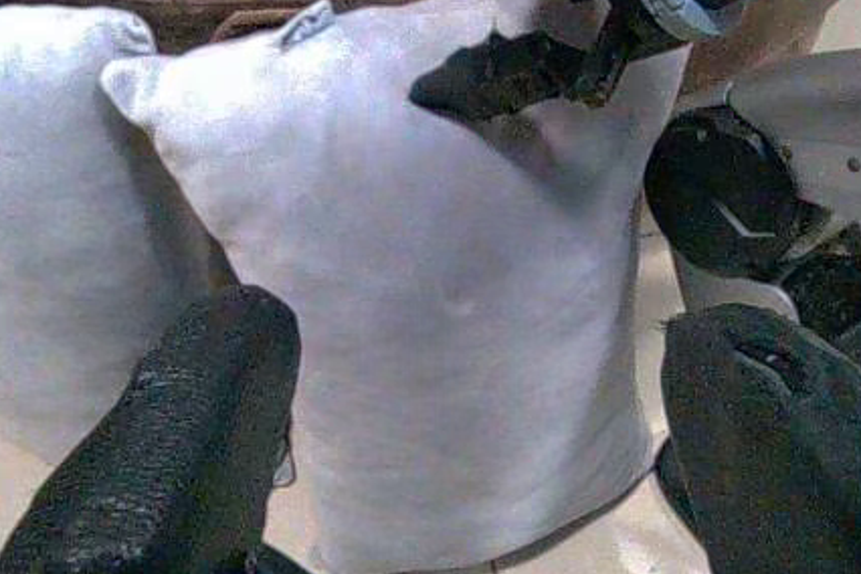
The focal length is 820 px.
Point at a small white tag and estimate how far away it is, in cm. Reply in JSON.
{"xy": [310, 21], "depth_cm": 34.2}
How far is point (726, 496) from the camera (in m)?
0.087
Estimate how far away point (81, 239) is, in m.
0.410
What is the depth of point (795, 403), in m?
0.074
